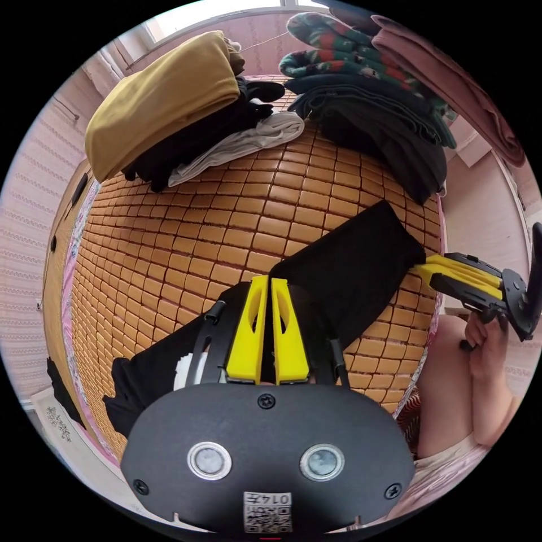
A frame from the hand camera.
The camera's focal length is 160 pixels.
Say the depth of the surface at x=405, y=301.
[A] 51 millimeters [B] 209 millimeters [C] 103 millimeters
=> B
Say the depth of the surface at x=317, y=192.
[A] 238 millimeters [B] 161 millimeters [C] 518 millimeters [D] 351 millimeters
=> A
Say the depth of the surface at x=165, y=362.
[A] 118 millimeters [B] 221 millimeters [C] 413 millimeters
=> B
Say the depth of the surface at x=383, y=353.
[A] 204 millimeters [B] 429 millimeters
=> A
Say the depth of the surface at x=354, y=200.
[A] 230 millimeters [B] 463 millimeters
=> A
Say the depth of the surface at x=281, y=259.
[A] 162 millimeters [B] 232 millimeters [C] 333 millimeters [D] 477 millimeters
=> B
